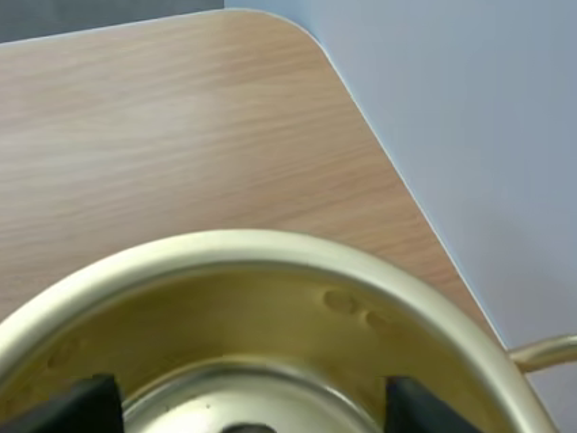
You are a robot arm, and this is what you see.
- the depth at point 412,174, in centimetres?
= 25.3
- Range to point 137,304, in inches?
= 5.7
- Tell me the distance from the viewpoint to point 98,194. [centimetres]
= 23.6
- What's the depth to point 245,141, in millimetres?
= 262
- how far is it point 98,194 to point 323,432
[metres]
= 0.139
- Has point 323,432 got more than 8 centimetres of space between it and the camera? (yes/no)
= Yes
